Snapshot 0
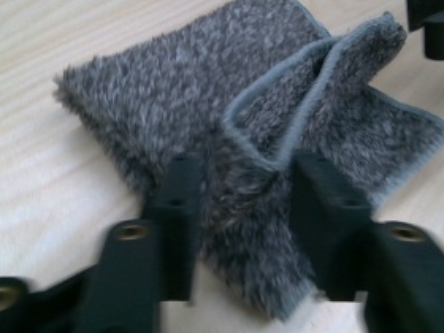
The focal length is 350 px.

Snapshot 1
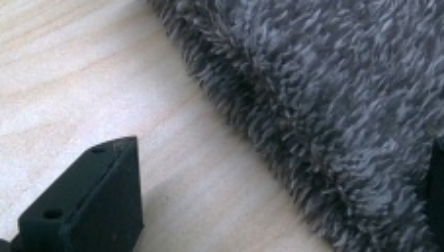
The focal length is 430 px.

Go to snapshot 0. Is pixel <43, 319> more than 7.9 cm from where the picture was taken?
No
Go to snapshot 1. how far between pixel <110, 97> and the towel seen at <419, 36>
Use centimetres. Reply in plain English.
Roughly 8.3 cm in a straight line.
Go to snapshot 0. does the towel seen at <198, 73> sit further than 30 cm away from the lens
No
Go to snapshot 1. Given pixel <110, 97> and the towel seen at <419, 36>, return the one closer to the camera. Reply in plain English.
The towel seen at <419, 36>, I think.
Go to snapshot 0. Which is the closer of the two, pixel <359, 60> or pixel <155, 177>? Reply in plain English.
Should be pixel <155, 177>.
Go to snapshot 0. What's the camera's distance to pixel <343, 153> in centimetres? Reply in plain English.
17.4 cm or so.
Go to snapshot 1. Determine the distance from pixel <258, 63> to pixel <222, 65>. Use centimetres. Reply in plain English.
Straight line: 1.2 cm.
